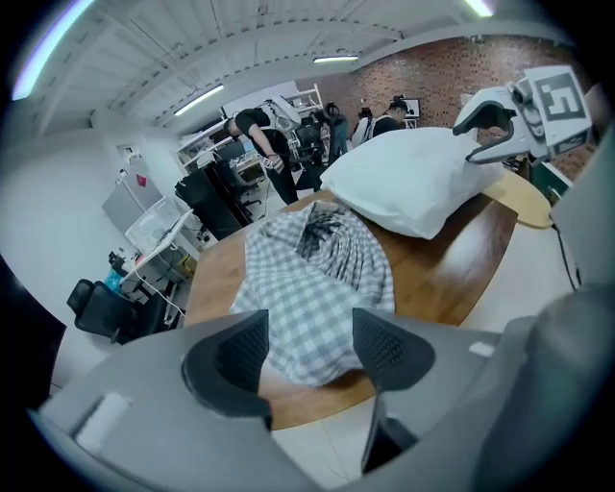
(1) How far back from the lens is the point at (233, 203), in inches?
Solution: 63.8 inches
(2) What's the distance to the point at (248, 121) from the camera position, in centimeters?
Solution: 92.2 centimeters
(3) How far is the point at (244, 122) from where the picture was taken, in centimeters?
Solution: 92.2 centimeters
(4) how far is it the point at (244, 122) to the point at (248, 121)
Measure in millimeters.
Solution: 33 millimeters
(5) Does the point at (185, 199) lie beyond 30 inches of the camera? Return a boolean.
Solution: true
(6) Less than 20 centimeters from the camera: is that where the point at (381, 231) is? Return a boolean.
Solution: false
